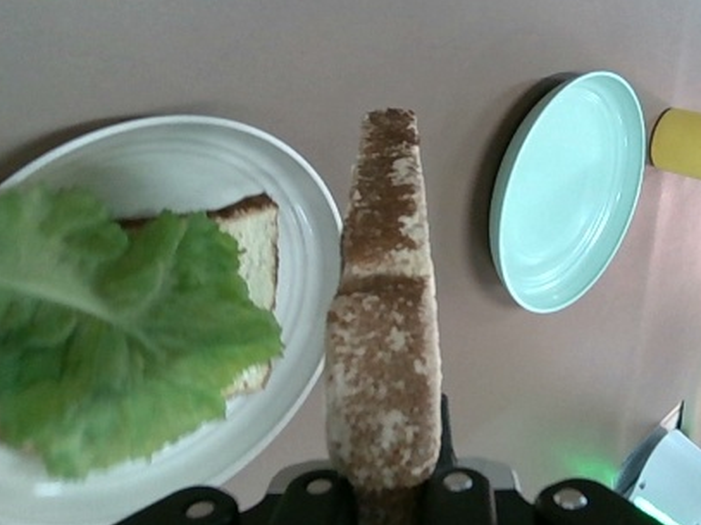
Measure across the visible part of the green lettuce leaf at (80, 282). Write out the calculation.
Actual size ≈ 12.1 cm
Opposite edges: (25, 182), (170, 444)
Apparent size = √((170 − 25)² + (444 − 182)²) = 299 px
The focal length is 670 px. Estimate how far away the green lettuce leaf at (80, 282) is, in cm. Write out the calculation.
Depth = focal length × actual size / apparent size = 670 × 12.1 / 299 = 27.1 cm
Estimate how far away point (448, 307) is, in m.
0.492
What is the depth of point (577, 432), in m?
0.714
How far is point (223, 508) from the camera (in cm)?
11.1
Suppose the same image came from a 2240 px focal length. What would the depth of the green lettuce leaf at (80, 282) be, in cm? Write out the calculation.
Depth = focal length × actual size / apparent size = 2240 × 12.1 / 299 = 90.6 cm
